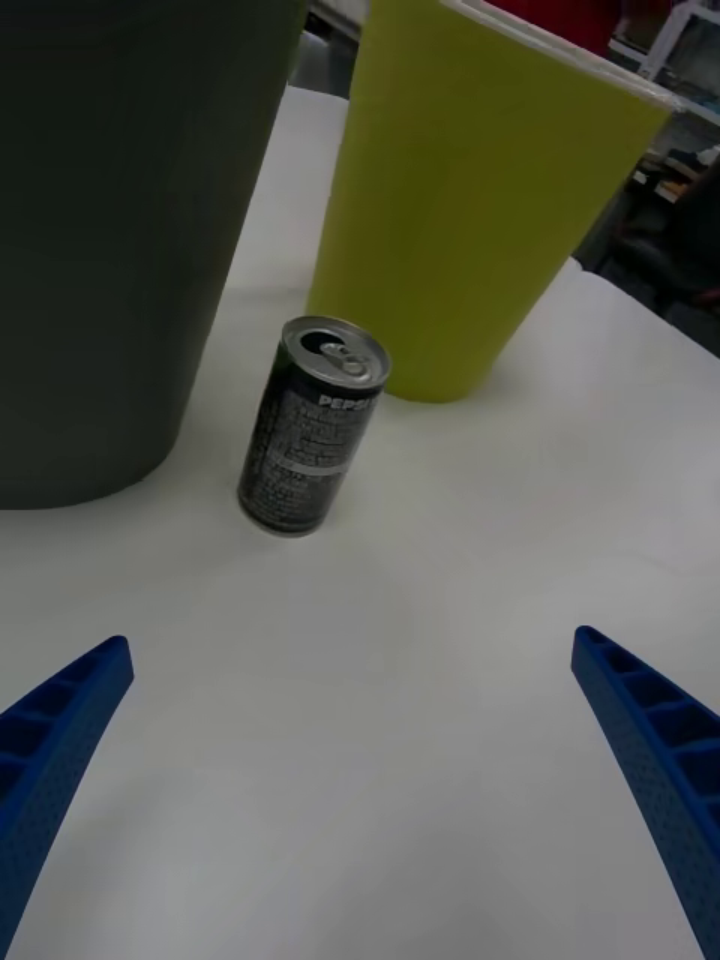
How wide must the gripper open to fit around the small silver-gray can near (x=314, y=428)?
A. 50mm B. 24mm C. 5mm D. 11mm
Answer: A. 50mm
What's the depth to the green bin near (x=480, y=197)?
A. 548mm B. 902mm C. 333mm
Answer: C. 333mm
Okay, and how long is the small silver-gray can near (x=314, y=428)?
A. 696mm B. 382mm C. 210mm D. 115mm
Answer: D. 115mm
